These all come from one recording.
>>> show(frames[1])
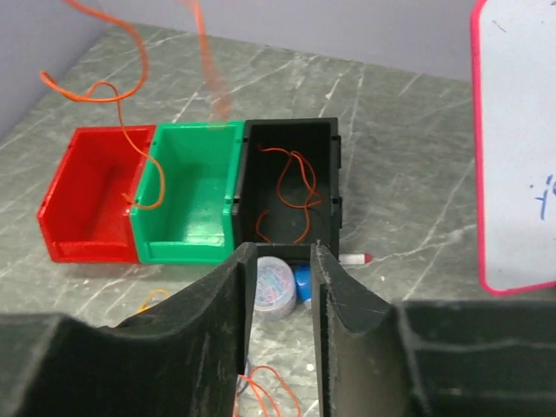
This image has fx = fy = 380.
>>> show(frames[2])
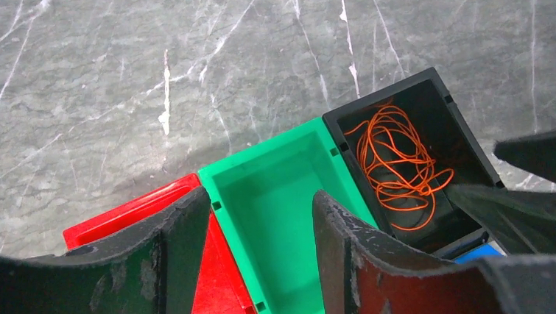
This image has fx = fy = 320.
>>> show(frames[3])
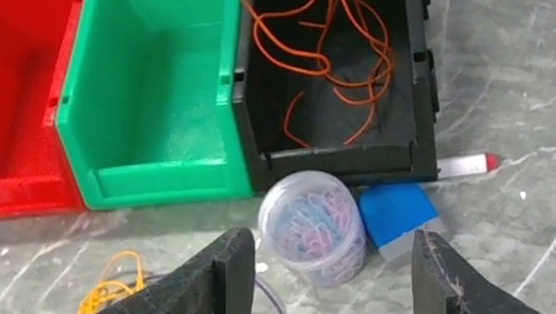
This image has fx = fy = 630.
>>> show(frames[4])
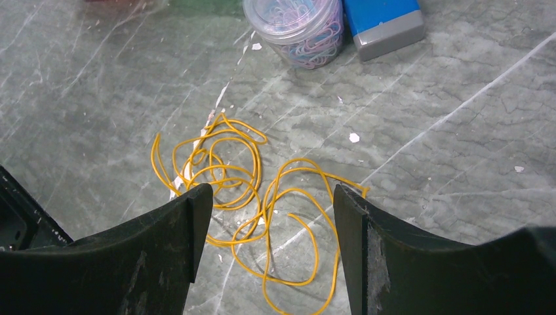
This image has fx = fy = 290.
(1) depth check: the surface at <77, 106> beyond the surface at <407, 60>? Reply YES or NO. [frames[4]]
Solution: YES
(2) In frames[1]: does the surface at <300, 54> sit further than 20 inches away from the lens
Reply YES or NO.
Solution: YES
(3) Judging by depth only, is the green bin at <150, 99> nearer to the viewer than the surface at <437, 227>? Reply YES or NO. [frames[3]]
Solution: NO
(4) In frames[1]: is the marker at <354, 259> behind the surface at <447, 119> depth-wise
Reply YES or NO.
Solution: NO
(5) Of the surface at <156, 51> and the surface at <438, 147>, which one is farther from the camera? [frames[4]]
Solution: the surface at <156, 51>
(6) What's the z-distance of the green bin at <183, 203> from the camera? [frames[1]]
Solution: 21.1 inches
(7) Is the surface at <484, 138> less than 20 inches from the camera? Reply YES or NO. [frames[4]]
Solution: YES
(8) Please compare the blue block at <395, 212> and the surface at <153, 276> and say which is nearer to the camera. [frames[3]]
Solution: the blue block at <395, 212>
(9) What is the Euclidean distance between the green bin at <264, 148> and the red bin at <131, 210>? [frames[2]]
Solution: 4.8 inches
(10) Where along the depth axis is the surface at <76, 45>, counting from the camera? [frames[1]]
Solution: 30.0 inches
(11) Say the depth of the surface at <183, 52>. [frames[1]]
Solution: 28.1 inches
